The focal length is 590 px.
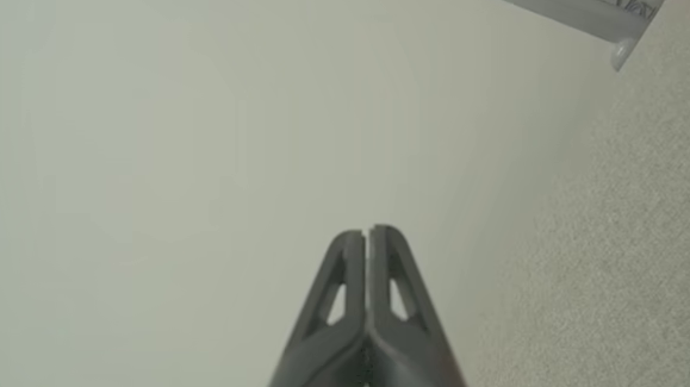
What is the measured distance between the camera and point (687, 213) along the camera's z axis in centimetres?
23.9

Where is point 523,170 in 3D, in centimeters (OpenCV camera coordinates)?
(22.1, -2.7, 71.9)

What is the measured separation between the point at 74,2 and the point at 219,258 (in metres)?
0.372

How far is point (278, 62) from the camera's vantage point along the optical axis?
0.672 meters

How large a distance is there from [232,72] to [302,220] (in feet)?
0.715

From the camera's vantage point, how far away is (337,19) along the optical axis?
64.2 cm

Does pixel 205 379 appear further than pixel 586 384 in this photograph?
Yes

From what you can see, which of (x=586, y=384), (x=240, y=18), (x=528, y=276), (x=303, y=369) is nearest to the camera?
(x=303, y=369)

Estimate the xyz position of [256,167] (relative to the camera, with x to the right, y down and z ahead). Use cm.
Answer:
(-11.2, -3.2, 74.6)

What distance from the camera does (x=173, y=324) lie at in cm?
90.2

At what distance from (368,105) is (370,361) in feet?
2.046

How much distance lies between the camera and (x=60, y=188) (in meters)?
0.782

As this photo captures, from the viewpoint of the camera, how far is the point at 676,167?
0.845 feet

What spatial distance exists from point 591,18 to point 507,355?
0.421m

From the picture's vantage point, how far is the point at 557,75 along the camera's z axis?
2.141ft

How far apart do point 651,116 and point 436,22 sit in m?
0.376

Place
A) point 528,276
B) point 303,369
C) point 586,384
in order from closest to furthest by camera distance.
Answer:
point 303,369
point 586,384
point 528,276

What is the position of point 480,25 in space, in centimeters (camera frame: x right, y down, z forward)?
(14.7, -18.2, 63.1)

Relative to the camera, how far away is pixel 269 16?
25.36 inches

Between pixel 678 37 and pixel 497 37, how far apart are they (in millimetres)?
357

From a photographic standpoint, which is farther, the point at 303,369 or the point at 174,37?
the point at 174,37

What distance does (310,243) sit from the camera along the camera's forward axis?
0.802 metres
